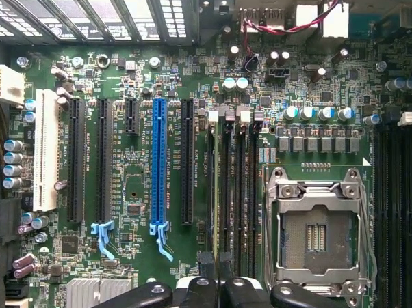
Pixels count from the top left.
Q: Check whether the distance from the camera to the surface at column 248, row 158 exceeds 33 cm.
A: No.
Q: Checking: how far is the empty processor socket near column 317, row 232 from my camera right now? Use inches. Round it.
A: Approx. 8 in.
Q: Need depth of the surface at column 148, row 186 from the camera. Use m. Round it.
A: Approx. 0.20 m.
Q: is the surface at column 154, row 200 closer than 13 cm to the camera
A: No.
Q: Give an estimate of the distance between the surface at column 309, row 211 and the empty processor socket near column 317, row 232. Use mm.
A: Approx. 17 mm.
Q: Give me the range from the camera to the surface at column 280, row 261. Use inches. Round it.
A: Approx. 8 in.
